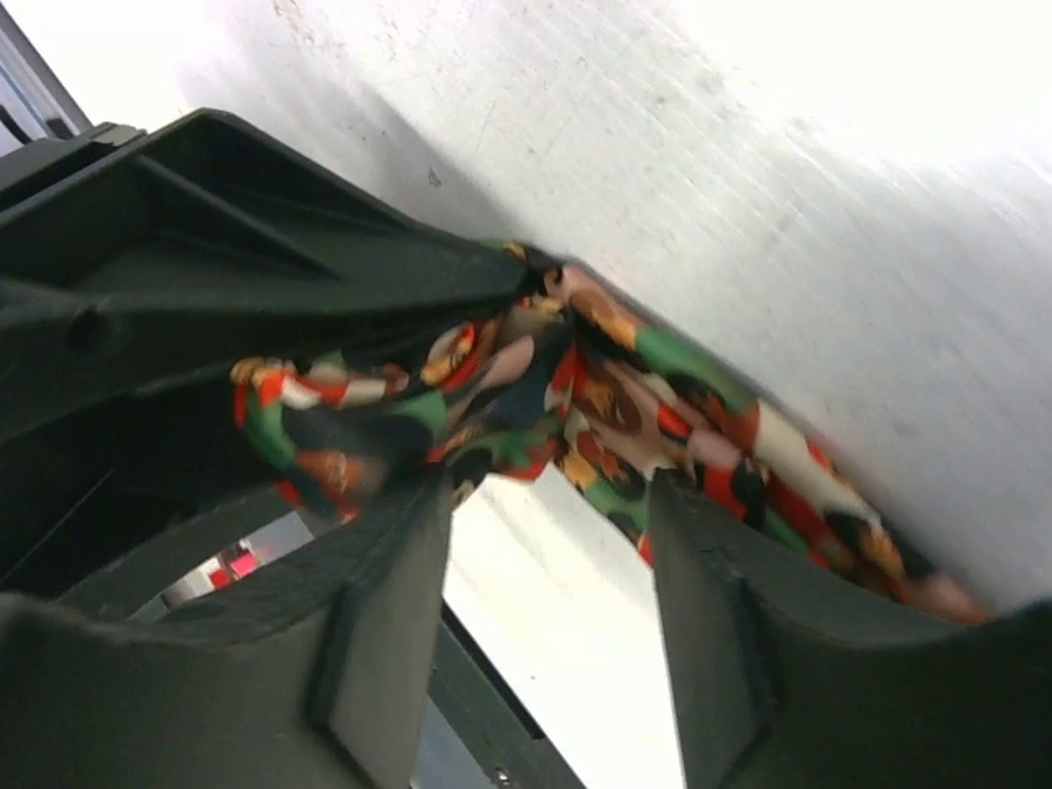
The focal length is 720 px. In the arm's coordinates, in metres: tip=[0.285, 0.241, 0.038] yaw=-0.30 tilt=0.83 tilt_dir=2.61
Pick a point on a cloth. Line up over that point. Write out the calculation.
Cloth: at (566, 385)
Going straight down, the gripper lands at: (607, 440)
Gap right in the picture ≈ -0.010 m
Gap up in the picture ≈ 0.012 m
Picture right, in the arm's axes = (cos(yaw), sin(yaw)) = (cos(-0.30), sin(-0.30)) = (0.955, -0.296)
Picture up, in the arm's axes = (-sin(yaw), cos(yaw)) = (0.296, 0.955)
Move = gap right × picture right + gap up × picture up = -0.010 × (0.955, -0.296) + 0.012 × (0.296, 0.955) = (-0.006, 0.014) m
New position = tip + move = (0.285, 0.241) + (-0.006, 0.014) = (0.279, 0.255) m
Distance to move = √((-0.006)² + 0.014²) = 0.015 m
Lined up to begin with (within 0.02 m)? 0.015 < 0.02, so yes
